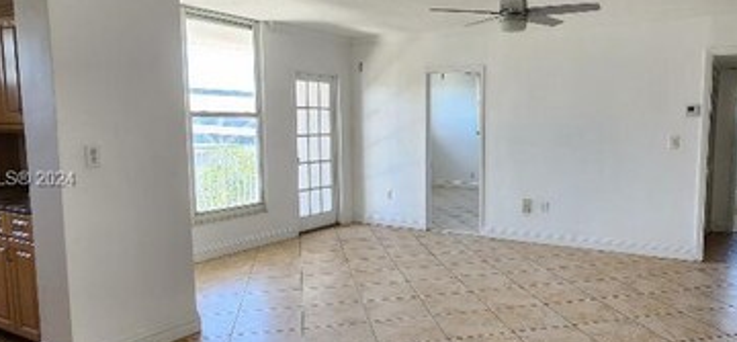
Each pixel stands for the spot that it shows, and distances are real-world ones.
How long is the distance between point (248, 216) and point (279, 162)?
26.9 inches

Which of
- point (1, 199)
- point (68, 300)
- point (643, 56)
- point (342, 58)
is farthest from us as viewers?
point (342, 58)

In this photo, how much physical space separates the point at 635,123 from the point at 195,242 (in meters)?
4.34

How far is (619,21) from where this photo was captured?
4.95 m

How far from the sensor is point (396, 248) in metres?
5.73

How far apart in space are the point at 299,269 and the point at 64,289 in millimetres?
2237

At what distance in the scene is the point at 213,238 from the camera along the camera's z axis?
5.55m

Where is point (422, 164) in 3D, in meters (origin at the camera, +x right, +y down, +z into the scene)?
(0.69, -0.07, 6.57)

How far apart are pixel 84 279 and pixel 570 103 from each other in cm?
439

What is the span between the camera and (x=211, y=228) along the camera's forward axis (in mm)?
5527

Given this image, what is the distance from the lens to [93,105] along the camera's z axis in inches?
123

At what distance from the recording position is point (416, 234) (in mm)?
6372

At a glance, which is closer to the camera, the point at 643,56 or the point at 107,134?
the point at 107,134

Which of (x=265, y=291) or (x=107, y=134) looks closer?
(x=107, y=134)

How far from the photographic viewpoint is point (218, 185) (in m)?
5.64

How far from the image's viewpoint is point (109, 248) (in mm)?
3225

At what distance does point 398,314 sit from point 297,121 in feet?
10.7

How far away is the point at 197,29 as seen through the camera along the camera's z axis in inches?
213

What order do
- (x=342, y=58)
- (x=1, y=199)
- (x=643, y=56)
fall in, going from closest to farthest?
(x=1, y=199)
(x=643, y=56)
(x=342, y=58)

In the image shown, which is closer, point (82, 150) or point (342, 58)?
point (82, 150)

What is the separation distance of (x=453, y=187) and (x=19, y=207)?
7.75m

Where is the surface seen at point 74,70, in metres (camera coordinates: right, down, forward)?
(-1.43, -0.50, 3.05)

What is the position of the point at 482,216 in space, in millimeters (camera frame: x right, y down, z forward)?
(1328, 521, 6134)
